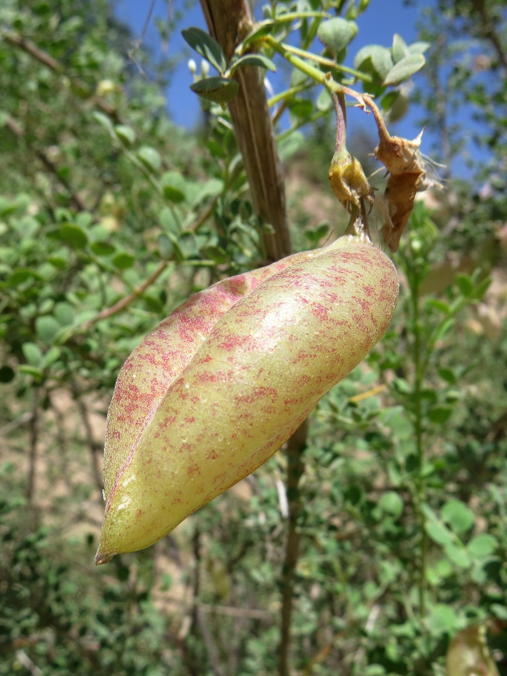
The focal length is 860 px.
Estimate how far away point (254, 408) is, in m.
0.110
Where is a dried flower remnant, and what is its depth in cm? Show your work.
Location: (400, 177)
Opposite edges: (368, 96), (397, 250)
Apparent size = sqrt((397 - 368)^2 + (250 - 96)^2) = 157 px
Actual size: about 2.5 cm
Distance = focal length * actual size / apparent size = 860 * 2.5 / 157 = 13.7 cm
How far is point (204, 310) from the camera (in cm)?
12.9
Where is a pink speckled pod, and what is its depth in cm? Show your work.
Location: (234, 382)
Opposite edges: (96, 557), (372, 246)
Apparent size = sqrt((372 - 96)^2 + (557 - 246)^2) = 416 px
Actual size: about 5.5 cm
Distance = focal length * actual size / apparent size = 860 * 5.5 / 416 = 11.4 cm
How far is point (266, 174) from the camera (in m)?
0.153
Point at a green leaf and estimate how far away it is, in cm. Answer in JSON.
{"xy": [216, 89], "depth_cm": 13.4}
